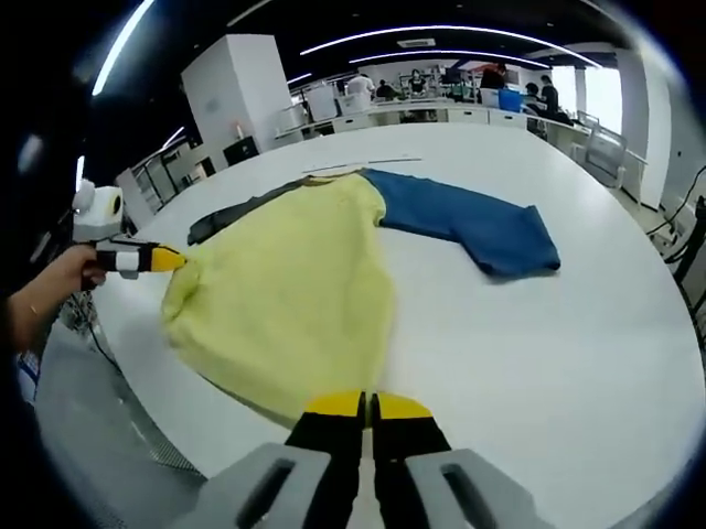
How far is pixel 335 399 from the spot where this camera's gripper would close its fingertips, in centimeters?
3.9

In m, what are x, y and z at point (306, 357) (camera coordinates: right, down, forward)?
(-0.038, 0.049, 0.145)

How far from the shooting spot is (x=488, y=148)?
1.500 feet

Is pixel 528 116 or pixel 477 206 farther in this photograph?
pixel 528 116

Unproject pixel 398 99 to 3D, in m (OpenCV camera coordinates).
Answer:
(0.743, -3.945, 3.808)

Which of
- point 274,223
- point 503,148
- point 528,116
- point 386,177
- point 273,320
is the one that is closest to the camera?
point 273,320

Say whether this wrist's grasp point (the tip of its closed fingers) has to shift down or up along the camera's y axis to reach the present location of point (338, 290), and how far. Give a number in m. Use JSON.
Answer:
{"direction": "up", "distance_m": 0.049}

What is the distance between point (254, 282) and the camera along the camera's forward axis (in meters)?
0.222

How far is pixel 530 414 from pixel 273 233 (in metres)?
0.334

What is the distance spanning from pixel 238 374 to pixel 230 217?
1.192 feet

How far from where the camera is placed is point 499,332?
0.145 metres

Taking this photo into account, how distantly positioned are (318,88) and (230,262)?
242.3cm

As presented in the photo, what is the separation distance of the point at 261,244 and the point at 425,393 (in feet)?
0.837

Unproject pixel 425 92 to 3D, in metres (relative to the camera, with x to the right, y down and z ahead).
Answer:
(1.408, -4.415, 3.875)

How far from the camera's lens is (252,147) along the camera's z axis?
2.092 m

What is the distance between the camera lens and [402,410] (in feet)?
0.288

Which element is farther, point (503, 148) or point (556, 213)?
point (503, 148)

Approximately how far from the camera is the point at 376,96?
13.409 ft

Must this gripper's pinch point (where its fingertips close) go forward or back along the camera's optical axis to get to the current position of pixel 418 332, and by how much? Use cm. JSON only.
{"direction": "forward", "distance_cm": 3.4}

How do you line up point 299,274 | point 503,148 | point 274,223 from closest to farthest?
point 299,274 → point 274,223 → point 503,148

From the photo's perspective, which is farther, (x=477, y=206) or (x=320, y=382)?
(x=477, y=206)

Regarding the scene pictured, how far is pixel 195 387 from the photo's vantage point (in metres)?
0.156

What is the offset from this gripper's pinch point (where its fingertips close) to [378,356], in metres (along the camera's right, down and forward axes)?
(-0.002, -0.011, 0.009)

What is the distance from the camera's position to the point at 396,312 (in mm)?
177

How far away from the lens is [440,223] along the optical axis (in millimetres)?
247

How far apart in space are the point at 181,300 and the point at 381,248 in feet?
0.810

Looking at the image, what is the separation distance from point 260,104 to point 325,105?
907 mm
